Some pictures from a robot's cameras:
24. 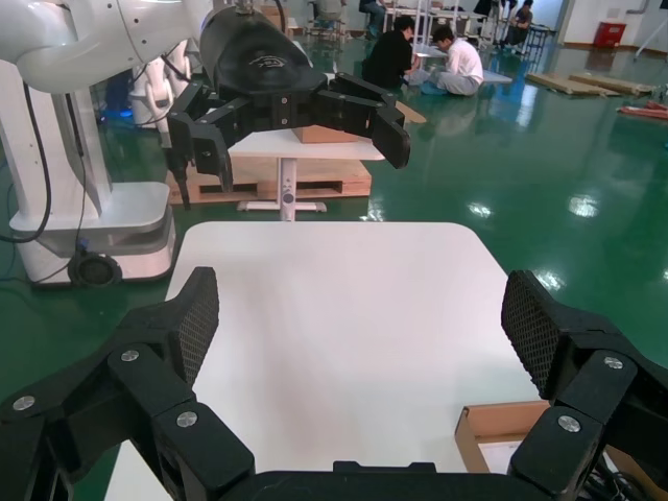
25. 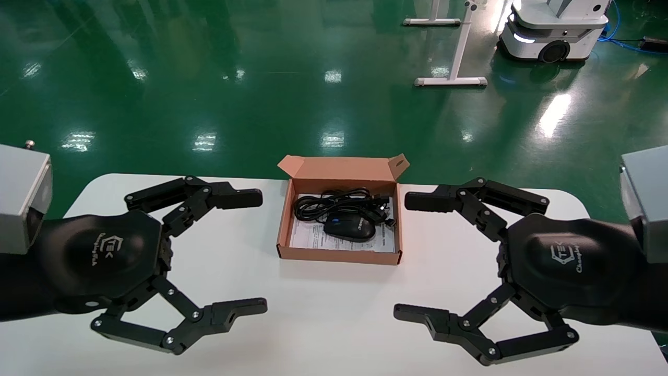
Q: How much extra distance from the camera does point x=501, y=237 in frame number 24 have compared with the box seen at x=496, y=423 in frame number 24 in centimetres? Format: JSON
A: {"estimate_cm": 188.2}
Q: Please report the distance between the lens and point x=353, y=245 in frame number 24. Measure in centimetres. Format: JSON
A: {"estimate_cm": 84.2}
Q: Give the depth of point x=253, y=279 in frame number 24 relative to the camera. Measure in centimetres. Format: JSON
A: {"estimate_cm": 75.3}
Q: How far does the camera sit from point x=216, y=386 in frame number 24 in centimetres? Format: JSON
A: {"estimate_cm": 56.8}
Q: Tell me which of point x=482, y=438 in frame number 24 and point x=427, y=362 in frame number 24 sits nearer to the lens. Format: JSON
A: {"estimate": "point x=482, y=438 in frame number 24"}
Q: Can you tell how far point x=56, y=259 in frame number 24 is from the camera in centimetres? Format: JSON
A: {"estimate_cm": 165.7}
